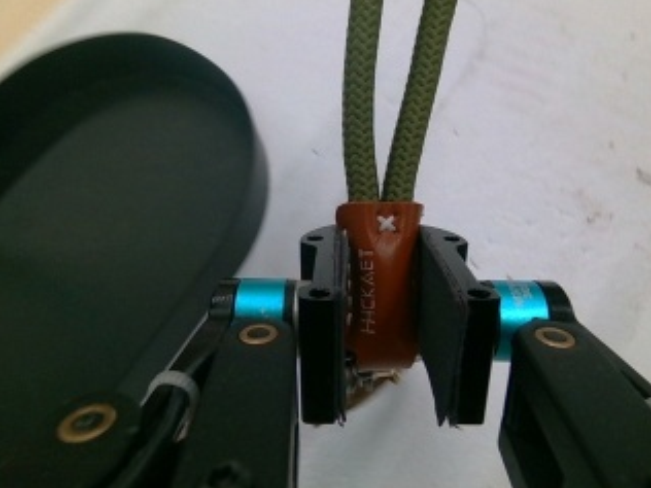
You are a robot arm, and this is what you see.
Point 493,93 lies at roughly 22.6 cm from the camera.
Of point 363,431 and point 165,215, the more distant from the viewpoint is point 165,215.
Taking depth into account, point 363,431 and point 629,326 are 11.9 cm apart.
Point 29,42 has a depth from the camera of 27.3 cm.
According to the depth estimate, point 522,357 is 6.6 cm from the camera.
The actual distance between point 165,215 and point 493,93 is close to 17.7 cm.
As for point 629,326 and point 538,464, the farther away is point 629,326.
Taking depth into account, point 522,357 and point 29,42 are 32.5 cm apart.
